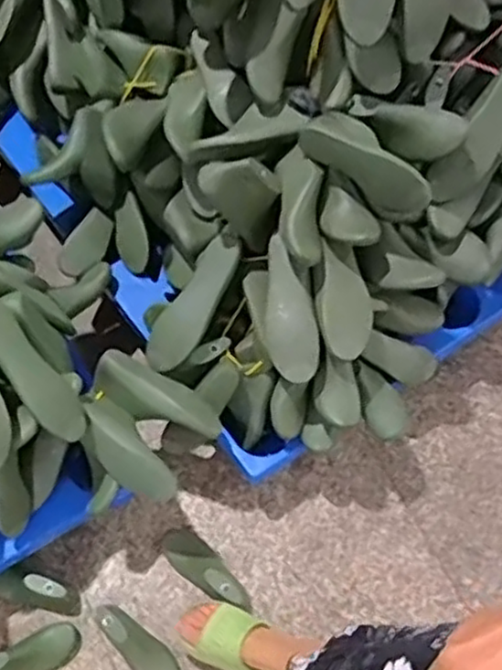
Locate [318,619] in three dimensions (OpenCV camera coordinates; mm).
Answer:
(116, 481, 1144)

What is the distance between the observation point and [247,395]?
119.1cm

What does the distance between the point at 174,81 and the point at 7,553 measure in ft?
2.729

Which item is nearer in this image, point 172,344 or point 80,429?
point 80,429

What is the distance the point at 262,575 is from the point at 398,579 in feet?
0.767

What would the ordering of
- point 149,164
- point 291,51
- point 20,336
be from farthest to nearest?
point 149,164, point 291,51, point 20,336

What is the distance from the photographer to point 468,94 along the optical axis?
127.5 centimetres

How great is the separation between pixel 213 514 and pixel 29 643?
1.267 feet

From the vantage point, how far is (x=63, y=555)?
3.925 feet

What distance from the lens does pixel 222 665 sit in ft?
3.483

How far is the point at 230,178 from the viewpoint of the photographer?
1.077 meters

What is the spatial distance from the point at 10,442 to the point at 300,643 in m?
0.544

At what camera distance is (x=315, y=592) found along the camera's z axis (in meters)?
1.170

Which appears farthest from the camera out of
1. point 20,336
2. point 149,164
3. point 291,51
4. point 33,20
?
point 33,20

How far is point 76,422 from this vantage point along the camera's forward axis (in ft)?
3.397

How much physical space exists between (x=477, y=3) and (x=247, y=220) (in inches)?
18.98

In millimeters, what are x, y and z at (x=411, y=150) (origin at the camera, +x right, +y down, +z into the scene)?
(235, -263, 1147)

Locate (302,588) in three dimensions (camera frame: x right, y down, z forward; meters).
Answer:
(0.090, 0.437, 1.174)

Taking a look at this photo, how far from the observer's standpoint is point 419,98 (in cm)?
117.8

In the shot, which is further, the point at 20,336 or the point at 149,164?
the point at 149,164

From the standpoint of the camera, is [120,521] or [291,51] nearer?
[291,51]

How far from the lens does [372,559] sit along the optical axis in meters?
1.199

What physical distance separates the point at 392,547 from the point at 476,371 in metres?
0.388
